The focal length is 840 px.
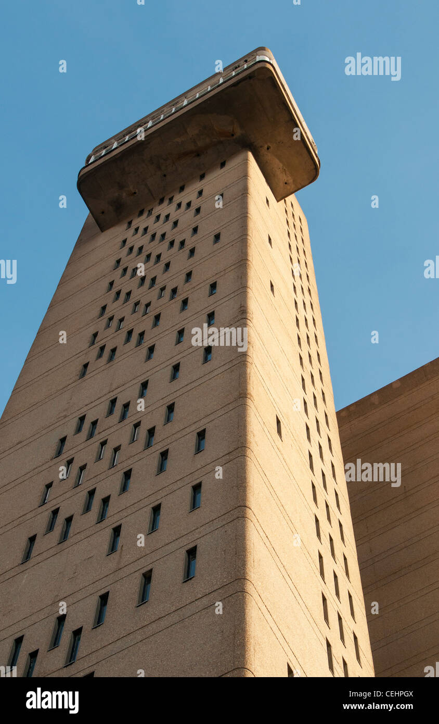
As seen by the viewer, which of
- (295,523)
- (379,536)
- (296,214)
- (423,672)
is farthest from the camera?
(296,214)

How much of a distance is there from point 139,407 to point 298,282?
1337 centimetres

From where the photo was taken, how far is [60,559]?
21.6 meters

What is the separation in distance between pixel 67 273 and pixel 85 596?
2220cm

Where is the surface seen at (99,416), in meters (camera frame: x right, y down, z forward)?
(-3.74, 1.69, 26.08)

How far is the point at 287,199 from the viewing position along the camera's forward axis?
139 feet

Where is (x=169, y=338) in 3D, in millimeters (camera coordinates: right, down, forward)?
(-1604, -764, 27031)

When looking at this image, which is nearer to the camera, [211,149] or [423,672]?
[423,672]

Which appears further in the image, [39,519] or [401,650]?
[401,650]

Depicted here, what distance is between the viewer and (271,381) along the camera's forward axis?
24594 millimetres

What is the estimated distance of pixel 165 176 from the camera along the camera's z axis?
129 feet

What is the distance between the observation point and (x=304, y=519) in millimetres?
22656

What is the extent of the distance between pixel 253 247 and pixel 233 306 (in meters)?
4.20

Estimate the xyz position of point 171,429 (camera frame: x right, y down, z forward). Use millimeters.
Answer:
(-1292, 1842, 22719)

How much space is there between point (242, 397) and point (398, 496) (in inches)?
642

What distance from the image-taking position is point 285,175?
3912 cm

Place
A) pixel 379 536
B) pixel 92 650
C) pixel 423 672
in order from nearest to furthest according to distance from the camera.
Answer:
1. pixel 92 650
2. pixel 423 672
3. pixel 379 536

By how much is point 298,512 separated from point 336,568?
9.98 feet

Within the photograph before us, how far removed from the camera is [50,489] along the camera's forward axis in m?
24.7

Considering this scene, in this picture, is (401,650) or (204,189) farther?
(204,189)

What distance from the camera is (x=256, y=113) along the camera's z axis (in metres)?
37.0

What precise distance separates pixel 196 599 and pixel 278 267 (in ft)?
58.2

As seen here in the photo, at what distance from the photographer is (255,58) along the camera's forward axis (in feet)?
122
